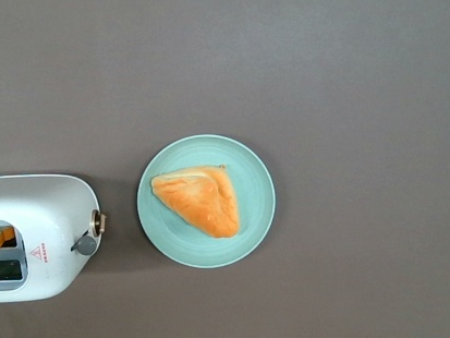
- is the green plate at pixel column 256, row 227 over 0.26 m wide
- no
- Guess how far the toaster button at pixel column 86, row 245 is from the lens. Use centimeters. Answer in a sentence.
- The toaster button at pixel column 86, row 245 sits 50.6 cm from the camera.
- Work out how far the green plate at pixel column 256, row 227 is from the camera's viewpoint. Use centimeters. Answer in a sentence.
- The green plate at pixel column 256, row 227 sits 62.6 cm from the camera.
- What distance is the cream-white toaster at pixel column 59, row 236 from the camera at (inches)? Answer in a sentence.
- Measured from the camera, the cream-white toaster at pixel column 59, row 236 is 19.2 in away.
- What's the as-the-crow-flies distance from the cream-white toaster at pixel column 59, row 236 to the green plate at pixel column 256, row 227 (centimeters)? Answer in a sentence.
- The real-world distance between the cream-white toaster at pixel column 59, row 236 and the green plate at pixel column 256, row 227 is approximately 28.7 cm.
